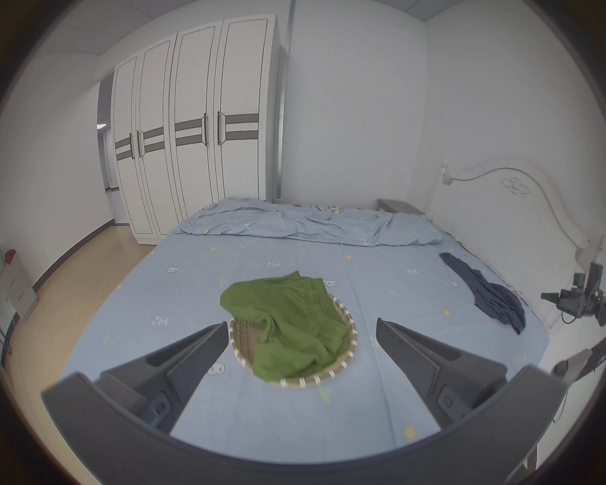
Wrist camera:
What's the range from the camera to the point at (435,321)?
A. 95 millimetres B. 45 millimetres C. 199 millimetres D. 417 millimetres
D
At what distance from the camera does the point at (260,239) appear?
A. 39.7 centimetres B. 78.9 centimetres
B
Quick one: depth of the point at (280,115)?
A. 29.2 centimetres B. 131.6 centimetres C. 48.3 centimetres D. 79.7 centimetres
B
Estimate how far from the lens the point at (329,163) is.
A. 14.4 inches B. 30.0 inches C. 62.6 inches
C
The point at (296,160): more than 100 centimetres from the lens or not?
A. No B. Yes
B
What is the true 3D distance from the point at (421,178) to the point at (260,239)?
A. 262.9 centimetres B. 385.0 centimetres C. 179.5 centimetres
C
